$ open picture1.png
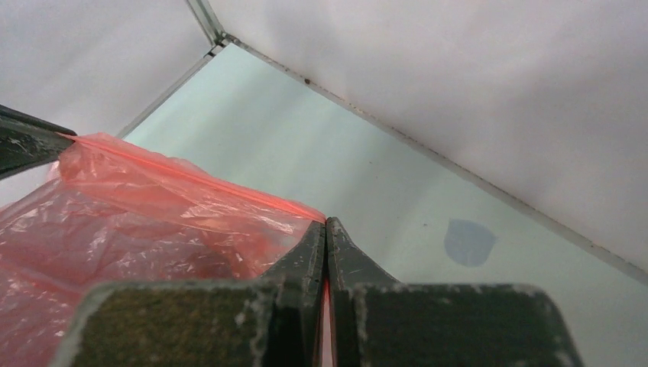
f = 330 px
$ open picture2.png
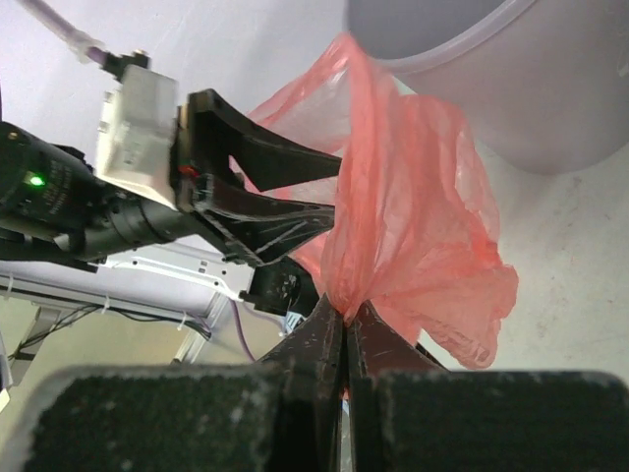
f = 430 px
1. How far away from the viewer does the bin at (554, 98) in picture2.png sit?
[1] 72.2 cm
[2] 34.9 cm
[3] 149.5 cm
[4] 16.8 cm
2
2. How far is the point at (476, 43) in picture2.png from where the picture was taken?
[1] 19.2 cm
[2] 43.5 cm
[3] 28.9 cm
3
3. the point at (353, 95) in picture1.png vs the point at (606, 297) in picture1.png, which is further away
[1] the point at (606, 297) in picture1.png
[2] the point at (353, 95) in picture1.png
2
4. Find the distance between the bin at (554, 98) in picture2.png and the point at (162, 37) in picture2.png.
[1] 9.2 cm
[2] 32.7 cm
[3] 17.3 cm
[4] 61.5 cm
4
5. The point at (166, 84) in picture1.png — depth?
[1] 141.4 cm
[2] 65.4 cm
2
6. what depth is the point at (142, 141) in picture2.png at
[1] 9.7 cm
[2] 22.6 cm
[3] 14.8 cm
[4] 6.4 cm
2
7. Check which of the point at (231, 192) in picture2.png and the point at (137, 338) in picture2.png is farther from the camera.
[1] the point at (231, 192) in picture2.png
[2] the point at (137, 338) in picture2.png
2
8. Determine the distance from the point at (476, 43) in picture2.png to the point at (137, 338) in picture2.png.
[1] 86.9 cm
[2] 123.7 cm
1
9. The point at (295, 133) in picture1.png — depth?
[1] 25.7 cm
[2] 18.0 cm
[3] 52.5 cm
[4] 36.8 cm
3
